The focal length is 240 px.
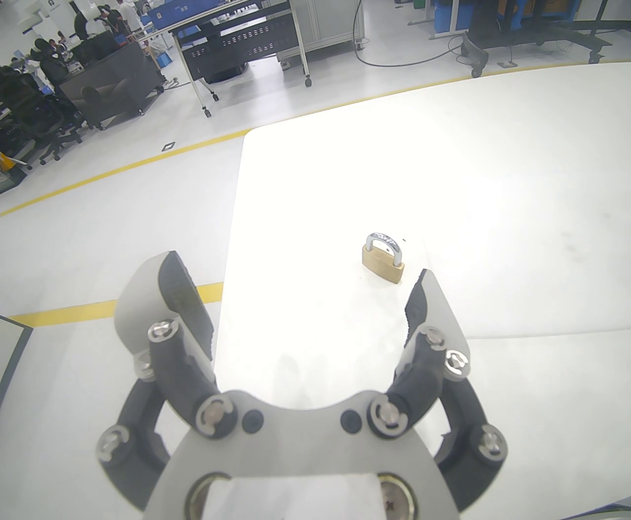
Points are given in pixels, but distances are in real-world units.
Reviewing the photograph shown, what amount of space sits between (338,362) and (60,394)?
4.828ft

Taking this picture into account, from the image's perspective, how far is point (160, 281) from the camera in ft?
0.31

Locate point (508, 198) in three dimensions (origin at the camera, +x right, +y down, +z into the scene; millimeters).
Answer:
(240, -73, 269)

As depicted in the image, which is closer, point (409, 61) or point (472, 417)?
point (472, 417)

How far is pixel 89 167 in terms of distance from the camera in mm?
2247

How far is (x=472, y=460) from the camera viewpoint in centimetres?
6.0

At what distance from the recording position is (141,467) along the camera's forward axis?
0.190ft

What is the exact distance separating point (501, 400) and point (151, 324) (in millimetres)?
248

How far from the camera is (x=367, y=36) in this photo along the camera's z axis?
266.6cm

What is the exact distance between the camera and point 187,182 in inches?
65.30

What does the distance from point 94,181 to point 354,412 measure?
2.85m

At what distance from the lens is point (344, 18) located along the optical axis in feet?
7.42

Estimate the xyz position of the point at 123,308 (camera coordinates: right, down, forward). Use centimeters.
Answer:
(-7.1, 1.9, 8.8)

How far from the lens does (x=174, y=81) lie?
10.458ft

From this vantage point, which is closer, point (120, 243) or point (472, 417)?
point (472, 417)

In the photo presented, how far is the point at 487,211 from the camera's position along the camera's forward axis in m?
0.27

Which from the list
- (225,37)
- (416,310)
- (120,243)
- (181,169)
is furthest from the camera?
(225,37)

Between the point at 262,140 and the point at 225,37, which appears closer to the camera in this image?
the point at 262,140

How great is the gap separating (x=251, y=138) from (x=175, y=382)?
478 mm

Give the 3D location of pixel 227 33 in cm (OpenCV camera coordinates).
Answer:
(-68.8, -196.0, 192.9)

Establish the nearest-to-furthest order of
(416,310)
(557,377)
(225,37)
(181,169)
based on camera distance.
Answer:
(416,310) < (557,377) < (181,169) < (225,37)

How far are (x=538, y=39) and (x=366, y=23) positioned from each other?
221.8 cm

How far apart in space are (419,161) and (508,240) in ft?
0.52
